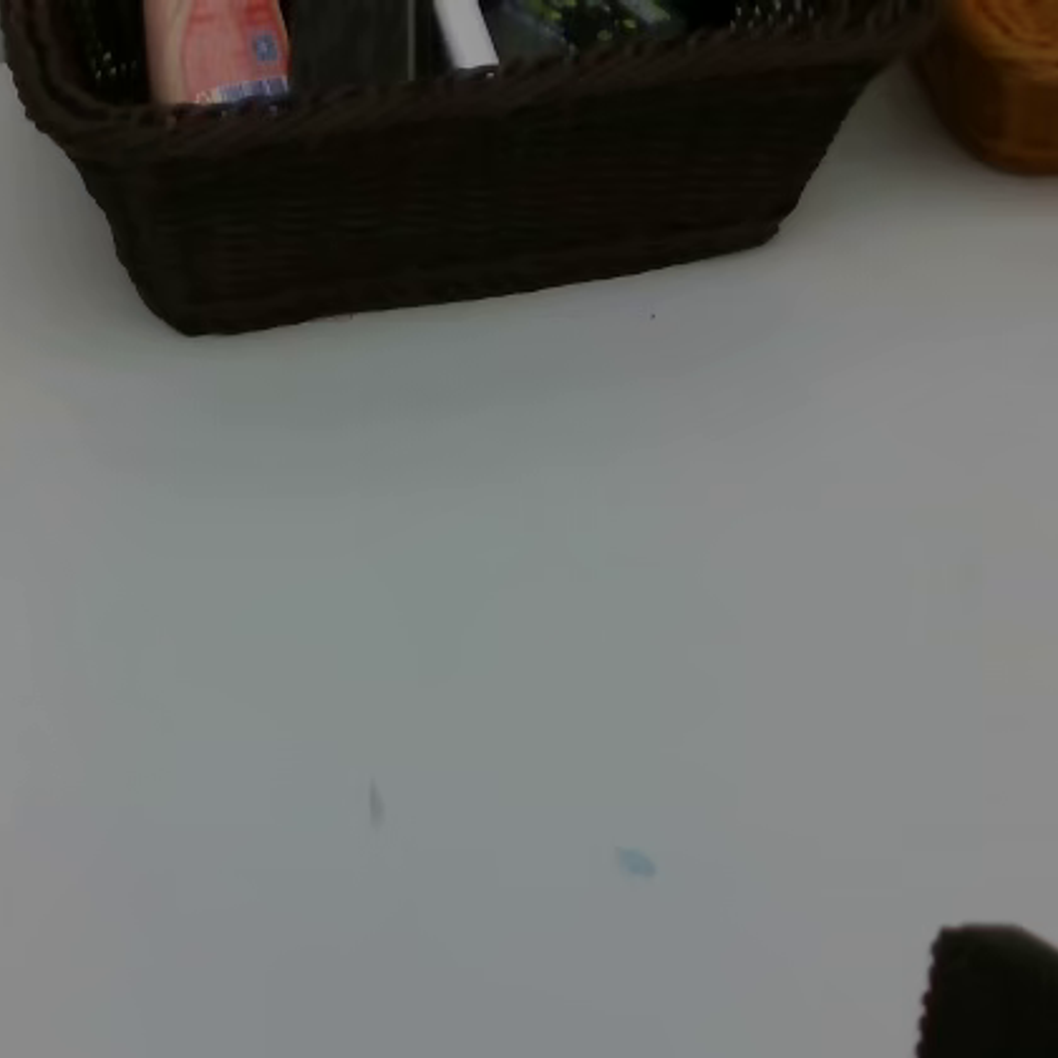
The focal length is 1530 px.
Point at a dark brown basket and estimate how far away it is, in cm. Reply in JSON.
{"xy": [467, 202], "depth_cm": 47.1}
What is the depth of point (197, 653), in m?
0.42
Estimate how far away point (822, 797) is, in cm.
39.7
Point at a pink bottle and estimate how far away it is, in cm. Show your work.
Pixel: (217, 49)
Endpoints: (147, 52), (288, 52)
Size in the image = 288 - 147 = 141 px
Physical size ≈ 4.6 cm
Depth = focal length · physical size / size in the image = 1530 · 4.6 / 141 = 49.9 cm
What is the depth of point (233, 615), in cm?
43.3
